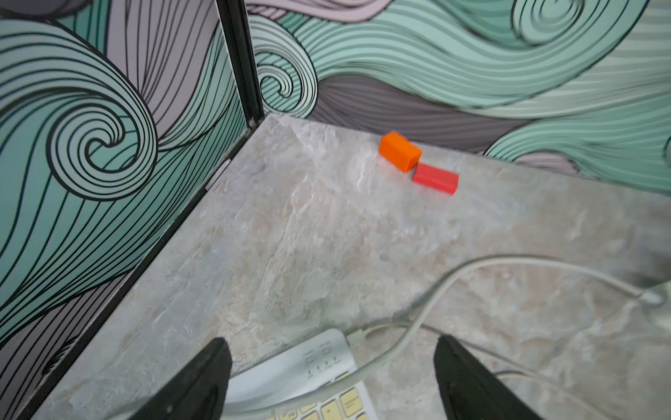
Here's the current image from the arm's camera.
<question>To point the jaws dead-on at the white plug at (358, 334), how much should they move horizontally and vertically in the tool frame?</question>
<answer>Aligning the claw with the white plug at (358, 334) in the gripper's frame takes 0.027 m to the right and 0.116 m down.</answer>
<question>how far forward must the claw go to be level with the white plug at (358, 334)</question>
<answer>0.094 m along the approach axis.</answer>
